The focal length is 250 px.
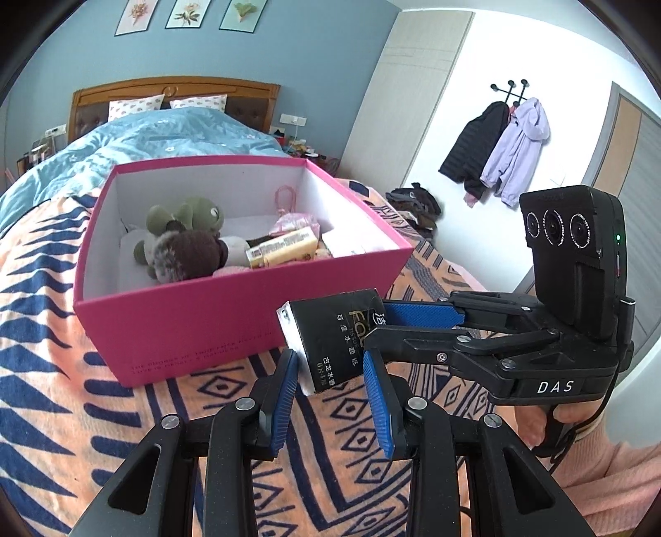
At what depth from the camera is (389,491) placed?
16.1 centimetres

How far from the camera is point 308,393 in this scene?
4.63 inches

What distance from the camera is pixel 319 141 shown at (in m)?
2.133

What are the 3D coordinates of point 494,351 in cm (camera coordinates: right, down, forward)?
(7.1, 2.6, 9.4)

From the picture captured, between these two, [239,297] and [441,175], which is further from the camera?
[441,175]

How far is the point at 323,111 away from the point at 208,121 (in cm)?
115.5

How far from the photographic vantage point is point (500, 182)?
114.1cm

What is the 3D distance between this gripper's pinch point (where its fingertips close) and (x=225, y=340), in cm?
9.8

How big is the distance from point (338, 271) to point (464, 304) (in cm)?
9.9

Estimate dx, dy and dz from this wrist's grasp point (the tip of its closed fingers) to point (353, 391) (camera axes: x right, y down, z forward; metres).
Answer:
(0.021, 0.061, 0.101)

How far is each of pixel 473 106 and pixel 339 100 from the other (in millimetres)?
1243

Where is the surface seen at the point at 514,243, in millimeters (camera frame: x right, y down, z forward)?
(1070, -281, 1200)

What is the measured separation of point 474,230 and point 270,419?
1691mm

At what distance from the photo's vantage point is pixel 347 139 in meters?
2.226

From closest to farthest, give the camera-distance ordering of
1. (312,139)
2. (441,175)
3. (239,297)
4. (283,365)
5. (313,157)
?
(283,365), (239,297), (441,175), (313,157), (312,139)

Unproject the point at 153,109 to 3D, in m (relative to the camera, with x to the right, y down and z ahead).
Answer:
(-1.241, -1.267, 1.089)

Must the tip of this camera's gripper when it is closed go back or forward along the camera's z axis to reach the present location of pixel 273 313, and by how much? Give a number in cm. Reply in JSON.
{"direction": "forward", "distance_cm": 6.3}

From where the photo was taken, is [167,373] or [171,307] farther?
[167,373]

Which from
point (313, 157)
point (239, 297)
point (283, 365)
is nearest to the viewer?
point (283, 365)

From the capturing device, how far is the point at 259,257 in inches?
9.43

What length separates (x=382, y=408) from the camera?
0.078 metres

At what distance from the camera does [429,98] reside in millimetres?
1411

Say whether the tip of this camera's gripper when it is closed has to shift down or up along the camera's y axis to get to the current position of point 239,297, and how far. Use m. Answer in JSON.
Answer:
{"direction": "up", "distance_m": 0.031}

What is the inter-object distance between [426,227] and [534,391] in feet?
5.504

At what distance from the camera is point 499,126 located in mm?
1019

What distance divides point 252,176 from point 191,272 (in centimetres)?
20.1
